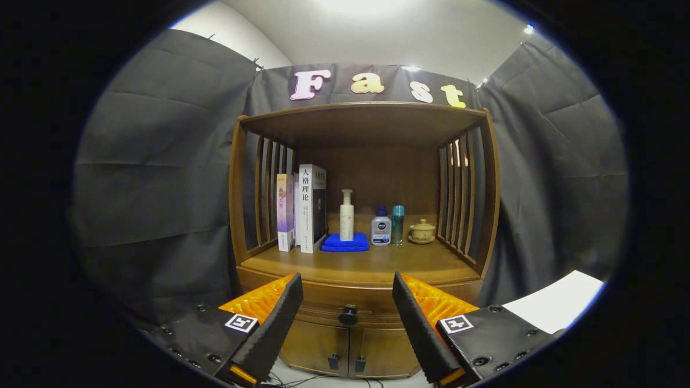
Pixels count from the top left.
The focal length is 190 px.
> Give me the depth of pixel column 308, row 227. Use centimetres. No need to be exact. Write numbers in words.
Forty-nine centimetres.
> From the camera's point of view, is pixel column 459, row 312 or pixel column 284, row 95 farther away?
Pixel column 284, row 95.
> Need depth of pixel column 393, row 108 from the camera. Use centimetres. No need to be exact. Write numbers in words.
Thirty-four centimetres.
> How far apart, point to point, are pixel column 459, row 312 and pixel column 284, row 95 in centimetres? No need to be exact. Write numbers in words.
One hundred forty-one centimetres.
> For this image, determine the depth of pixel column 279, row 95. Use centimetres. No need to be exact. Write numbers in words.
One hundred eight centimetres.
